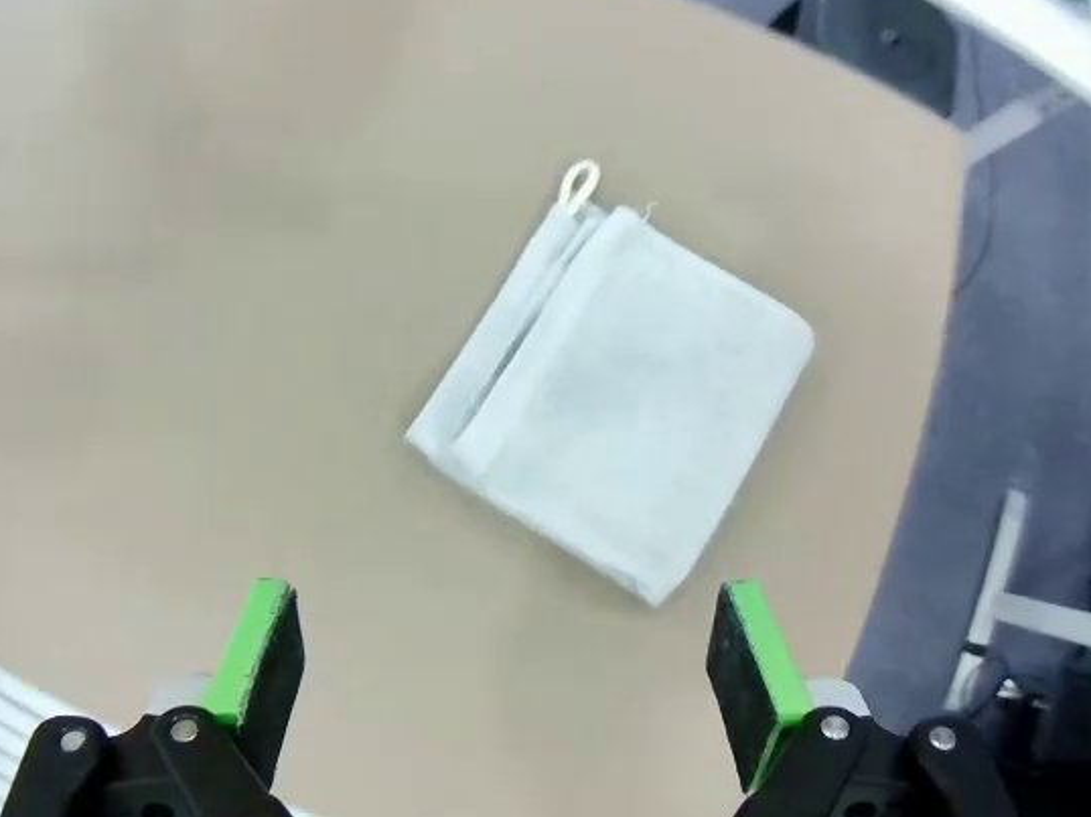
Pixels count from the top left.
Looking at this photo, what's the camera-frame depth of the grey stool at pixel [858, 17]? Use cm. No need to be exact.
approx. 97 centimetres
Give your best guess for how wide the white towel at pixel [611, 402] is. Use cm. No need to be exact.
approx. 17 centimetres
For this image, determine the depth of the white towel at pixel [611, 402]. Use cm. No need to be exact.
approx. 40 centimetres
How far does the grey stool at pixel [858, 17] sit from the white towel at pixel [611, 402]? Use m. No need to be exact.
approx. 0.96 metres
